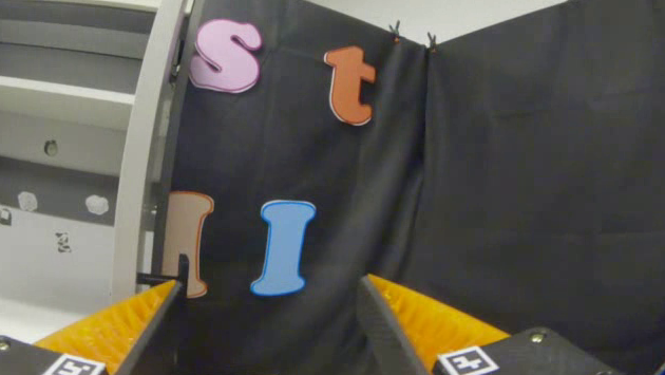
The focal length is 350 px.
Going straight from the surface at column 371, row 145 to the surface at column 171, row 198 covers five hundred nineteen millimetres.
The depth of the surface at column 403, row 254 is eight hundred ninety-eight millimetres.
The 3D distance between the surface at column 213, row 85 and the surface at column 403, row 254 comes to six hundred eighty-nine millimetres.
The surface at column 520, row 164 sits seven hundred thirteen millimetres from the camera.
The scene depth at the surface at column 213, row 85 is six hundred ninety-eight millimetres.
Between the surface at column 371, row 145 and the surface at column 171, row 198, the one lying at greater depth is the surface at column 371, row 145.
